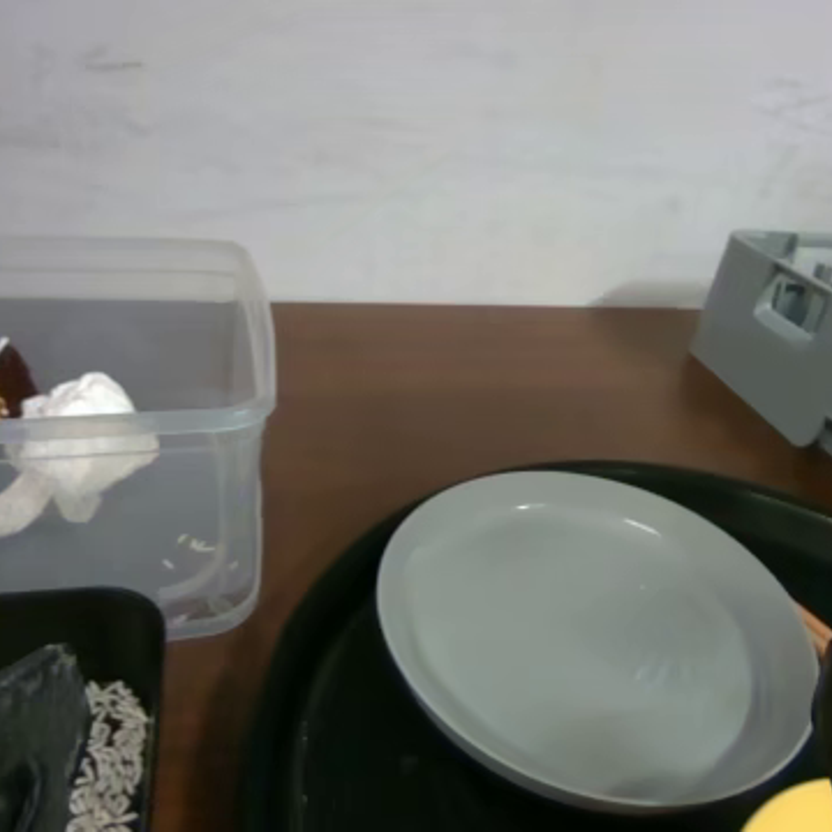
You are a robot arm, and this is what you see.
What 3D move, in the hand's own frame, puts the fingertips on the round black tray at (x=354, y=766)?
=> 3.6 centimetres to the left / 15.9 centimetres down / 11.6 centimetres forward
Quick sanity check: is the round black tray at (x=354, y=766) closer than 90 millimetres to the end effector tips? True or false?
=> false
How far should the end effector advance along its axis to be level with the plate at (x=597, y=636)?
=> approximately 19.0 centimetres
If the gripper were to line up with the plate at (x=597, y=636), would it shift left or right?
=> right
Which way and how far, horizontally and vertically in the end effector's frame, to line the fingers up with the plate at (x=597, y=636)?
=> 6.4 centimetres to the right / 16.6 centimetres down
